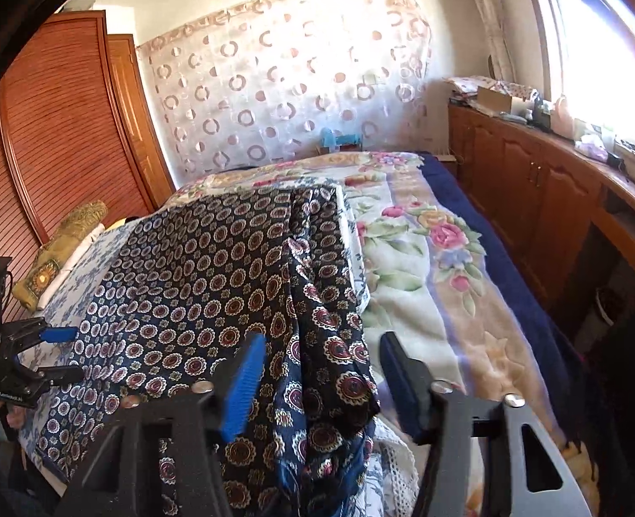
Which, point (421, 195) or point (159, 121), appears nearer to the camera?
point (421, 195)

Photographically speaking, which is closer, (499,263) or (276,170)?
(499,263)

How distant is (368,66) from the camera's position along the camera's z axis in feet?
5.004

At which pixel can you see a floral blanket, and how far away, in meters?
[428, 257], 0.638 meters

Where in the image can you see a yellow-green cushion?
[58, 253]

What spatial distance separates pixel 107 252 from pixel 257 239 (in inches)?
15.67

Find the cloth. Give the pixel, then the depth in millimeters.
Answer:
(223,287), 220 millimeters

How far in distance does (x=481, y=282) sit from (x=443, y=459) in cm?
61.3

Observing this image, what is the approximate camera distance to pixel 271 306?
0.590 ft

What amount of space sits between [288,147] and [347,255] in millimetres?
1989

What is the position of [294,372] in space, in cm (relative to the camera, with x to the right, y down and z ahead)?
(-1.2, 5.8, 12.5)

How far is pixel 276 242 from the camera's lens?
0.217 m

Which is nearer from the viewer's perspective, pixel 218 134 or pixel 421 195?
pixel 421 195

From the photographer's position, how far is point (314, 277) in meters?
0.208

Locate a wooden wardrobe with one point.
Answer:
[62, 124]

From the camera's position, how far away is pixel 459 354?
0.413 m

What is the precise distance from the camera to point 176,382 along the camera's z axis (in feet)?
0.524

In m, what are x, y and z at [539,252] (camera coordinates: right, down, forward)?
(1.030, -0.048, 0.892)

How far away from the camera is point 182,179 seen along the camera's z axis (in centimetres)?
217.9

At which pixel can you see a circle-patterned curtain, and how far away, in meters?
(282, 94), 1.718 meters

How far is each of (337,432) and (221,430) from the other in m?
0.073

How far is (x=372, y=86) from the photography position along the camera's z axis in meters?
1.625
